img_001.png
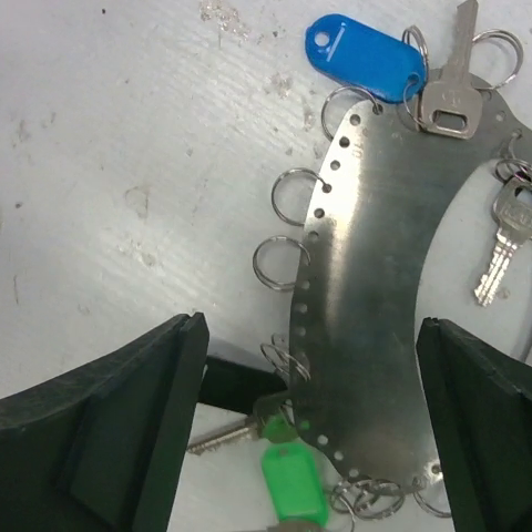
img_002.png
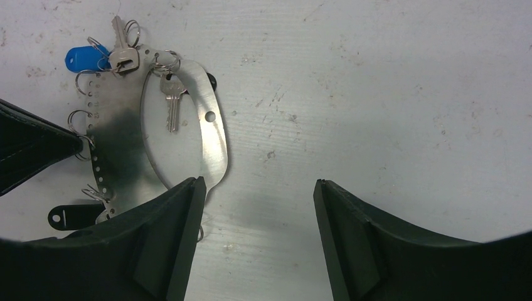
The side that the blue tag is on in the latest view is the left.
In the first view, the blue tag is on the right.
